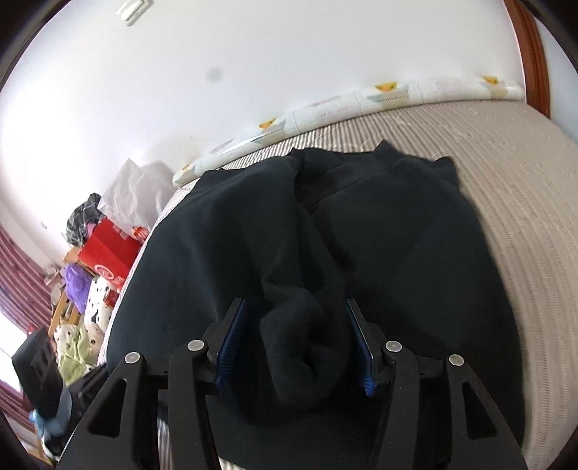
The camera sees the spot at <365, 357> at a depth of 0.075 metres.
The spot at <293, 370> has a depth from the camera of 0.087 metres.
Relative to the camera, the spot at <117, 180> sits at a depth of 0.442 metres.
From where the picture was taken, the spot at <366, 92> is about 0.320 metres away.
The distance from the camera to the spot at <422, 228> is 0.136 metres.
The camera depth at the spot at <274, 290> is 0.119 metres.
The distance from the camera to the spot at <346, 400> comes out to 0.084 metres.
